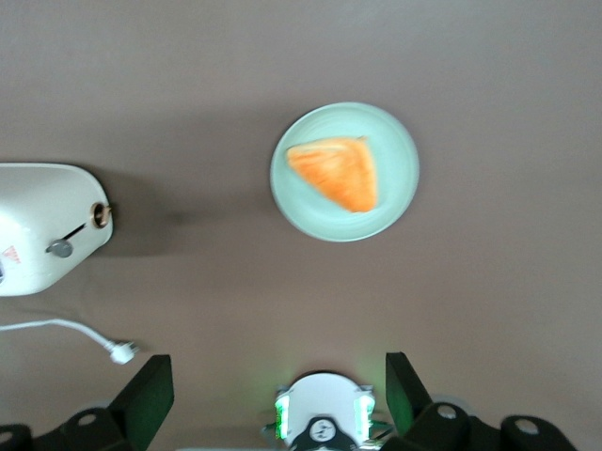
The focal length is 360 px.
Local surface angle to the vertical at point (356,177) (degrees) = 66
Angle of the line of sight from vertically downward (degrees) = 25
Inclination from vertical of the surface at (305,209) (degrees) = 81
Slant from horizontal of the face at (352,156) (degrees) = 39
